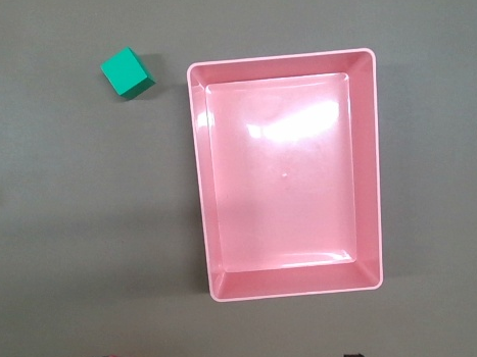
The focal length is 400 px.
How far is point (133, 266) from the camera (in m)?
0.646
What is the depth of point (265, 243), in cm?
64.0
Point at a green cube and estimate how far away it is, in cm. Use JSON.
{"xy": [125, 70], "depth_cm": 55.1}
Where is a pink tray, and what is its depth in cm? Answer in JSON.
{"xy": [286, 124], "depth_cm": 60.6}
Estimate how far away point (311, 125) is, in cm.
60.5
